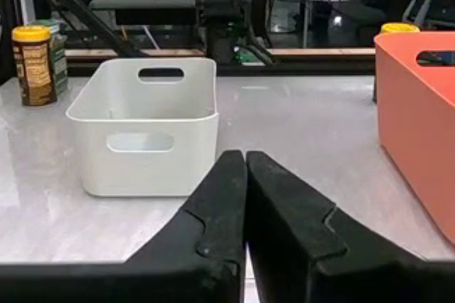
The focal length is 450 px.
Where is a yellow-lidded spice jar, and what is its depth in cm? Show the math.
Location: (31, 37)
Endpoints: (30, 27), (38, 105)
Size in pixels = sqrt((38 - 30)^2 + (105 - 27)^2) = 78 px
Real size ≈ 11.6 cm
Distance = focal length * real size / size in pixels = 450 * 11.6 / 78 = 66.9 cm
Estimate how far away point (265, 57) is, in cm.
78.9
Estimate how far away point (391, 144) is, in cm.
50.0
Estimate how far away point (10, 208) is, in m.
0.418
